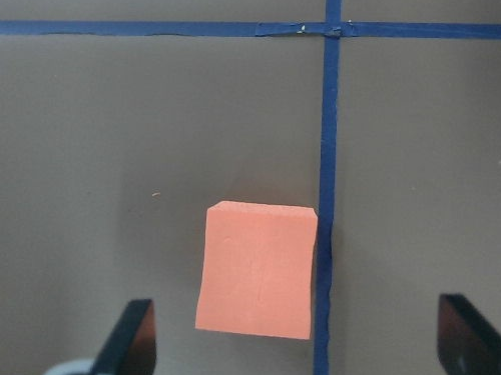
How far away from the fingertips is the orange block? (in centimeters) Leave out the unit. 8.0
